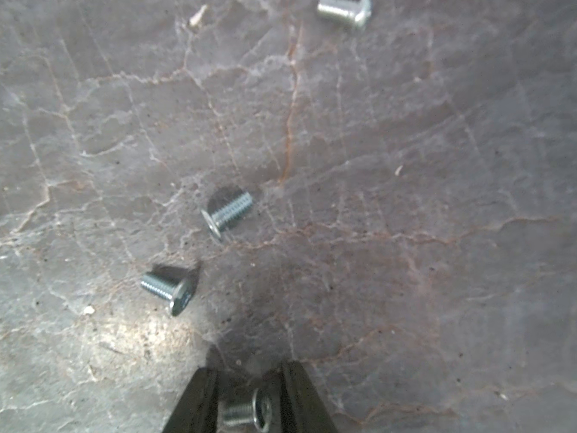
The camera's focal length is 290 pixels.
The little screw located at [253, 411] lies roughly 0.009m from the fingertips.
